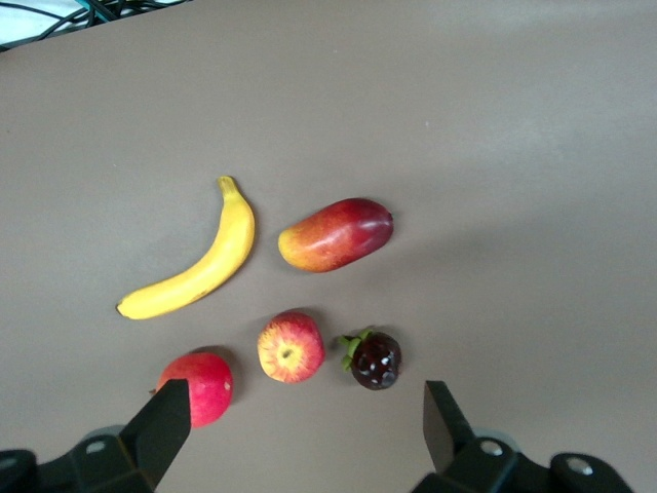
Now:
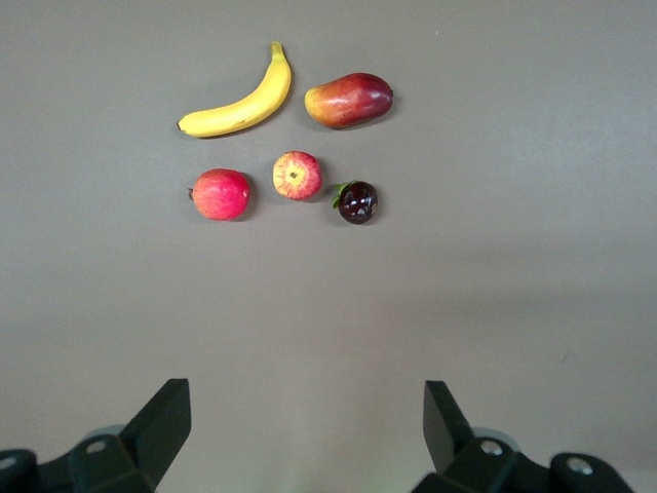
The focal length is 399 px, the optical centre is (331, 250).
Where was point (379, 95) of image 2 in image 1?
[375, 223]
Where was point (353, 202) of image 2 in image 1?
[372, 366]
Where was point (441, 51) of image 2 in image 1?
[438, 145]
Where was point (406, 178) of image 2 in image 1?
[427, 309]
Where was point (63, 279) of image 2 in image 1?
out of view
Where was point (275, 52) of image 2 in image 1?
[227, 191]
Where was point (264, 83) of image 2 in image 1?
[221, 236]
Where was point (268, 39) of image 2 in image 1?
[215, 172]
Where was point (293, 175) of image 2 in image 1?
[286, 354]
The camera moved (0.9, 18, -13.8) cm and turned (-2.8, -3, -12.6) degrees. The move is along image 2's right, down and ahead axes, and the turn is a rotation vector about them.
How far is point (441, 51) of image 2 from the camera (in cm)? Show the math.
Match in image 1: (438, 145)
Lens distortion: small
With the camera's turn undone = (438, 145) rotated by (2.8, 3, 12.6) degrees = (485, 151)
Shift in y = 151 - 51 = 100 px
Pixels from centre = 151 - 250 = -99 px
Depth = (focal length * move down - pixels from centre * move ahead) / shift = (399 * 18 - (-99) * (-13.8)) / 100 = (7182 - 1366.2) / 100 = 5815.8 / 100 = 58.2 cm
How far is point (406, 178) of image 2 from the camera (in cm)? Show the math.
Match in image 1: (427, 309)
Lens distortion: small
With the camera's turn undone = (427, 309) rotated by (2.8, 3, 12.6) degrees = (435, 312)
Shift in y = 312 - 178 = 134 px
Pixels from centre = 312 - 250 = 62 px
Depth = (focal length * move down - pixels from centre * move ahead) / shift = (399 * 18 - 62 * (-13.8)) / 134 = (7182 - (-855.6)) / 134 = 8037.6 / 134 = 60.0 cm
